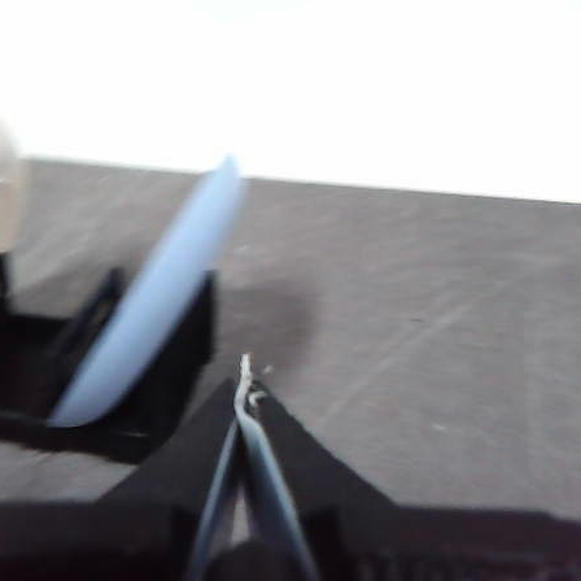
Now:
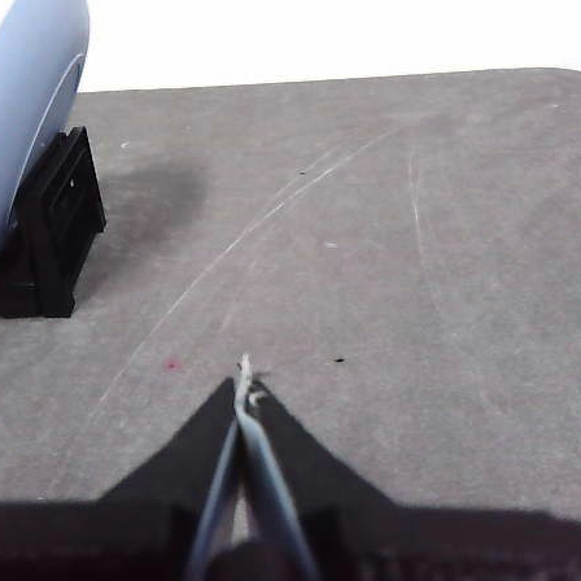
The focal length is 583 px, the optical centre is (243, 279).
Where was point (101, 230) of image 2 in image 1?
[210, 361]
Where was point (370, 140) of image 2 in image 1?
[491, 287]
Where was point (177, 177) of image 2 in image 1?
[287, 301]
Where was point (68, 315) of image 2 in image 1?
hidden
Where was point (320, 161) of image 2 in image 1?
[436, 307]
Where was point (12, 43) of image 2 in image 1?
[169, 257]
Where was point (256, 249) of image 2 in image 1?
[360, 419]
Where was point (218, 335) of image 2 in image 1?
hidden
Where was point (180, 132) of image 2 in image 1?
[296, 242]
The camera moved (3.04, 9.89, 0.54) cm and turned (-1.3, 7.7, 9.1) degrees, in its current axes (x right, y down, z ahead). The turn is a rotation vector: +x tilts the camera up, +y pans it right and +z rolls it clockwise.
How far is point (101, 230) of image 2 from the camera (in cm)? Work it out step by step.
In image 1: (210, 361)
Lens distortion: small
Corrected for the turn = (210, 361) rotated by (1.3, -7.7, -9.1) degrees = (143, 359)
Disparity in y = 359 - 230 = 129 px
Pixels from centre = 359 - 279 = 80 px
Depth = (focal length × move down - pixels from centre × move ahead) / disparity = (583 × 9.89 - 80 × 0.54) / 129 = (5765.87 - 43.2) / 129 = 5722.67 / 129 = 44.4 cm
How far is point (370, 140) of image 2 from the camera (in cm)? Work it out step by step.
In image 1: (491, 287)
Lens distortion: small
Corrected for the turn = (491, 287) rotated by (1.3, -7.7, -9.1) degrees = (401, 242)
Disparity in y = 242 - 140 = 102 px
Pixels from centre = 242 - 279 = -37 px
Depth = (focal length × move down - pixels from centre × move ahead) / disparity = (583 × 9.89 - (-37) × 0.54) / 102 = (5765.87 - (-19.98)) / 102 = 5785.85 / 102 = 56.7 cm
